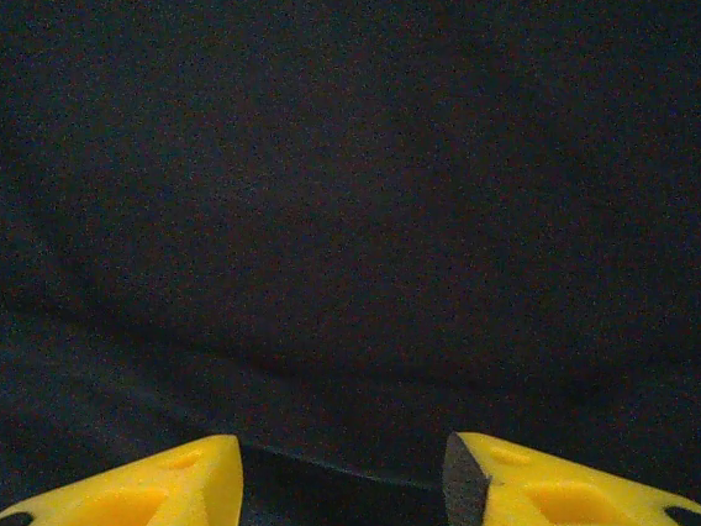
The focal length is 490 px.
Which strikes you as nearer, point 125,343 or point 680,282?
point 680,282

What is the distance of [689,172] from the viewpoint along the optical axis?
0.542 ft

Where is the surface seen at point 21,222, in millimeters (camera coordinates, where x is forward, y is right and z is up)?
(218, -152, 19)

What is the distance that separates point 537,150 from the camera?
0.175 m

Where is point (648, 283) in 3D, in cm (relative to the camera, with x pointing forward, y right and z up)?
(16.6, 10.1, -0.7)

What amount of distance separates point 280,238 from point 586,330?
0.384ft

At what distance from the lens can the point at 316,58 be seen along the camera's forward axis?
0.634 ft

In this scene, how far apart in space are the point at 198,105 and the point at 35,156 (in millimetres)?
84

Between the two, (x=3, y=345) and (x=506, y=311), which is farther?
(x=3, y=345)

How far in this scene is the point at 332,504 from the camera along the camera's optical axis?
183mm

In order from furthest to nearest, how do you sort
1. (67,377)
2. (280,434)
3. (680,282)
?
(67,377), (280,434), (680,282)

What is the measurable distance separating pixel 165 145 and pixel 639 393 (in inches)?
8.04

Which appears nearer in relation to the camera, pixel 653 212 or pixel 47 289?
pixel 653 212

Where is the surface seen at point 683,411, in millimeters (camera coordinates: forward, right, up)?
(162, 111, -50)

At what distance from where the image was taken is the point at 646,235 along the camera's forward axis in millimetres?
167

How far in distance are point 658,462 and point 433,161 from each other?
0.129 m

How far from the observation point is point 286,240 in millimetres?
192

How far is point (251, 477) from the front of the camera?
190 millimetres

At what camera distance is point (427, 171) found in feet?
0.599

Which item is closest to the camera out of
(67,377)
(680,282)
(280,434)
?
(680,282)

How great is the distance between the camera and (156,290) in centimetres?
20.3

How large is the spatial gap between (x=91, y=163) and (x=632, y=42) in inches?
8.59

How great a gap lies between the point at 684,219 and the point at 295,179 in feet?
0.451
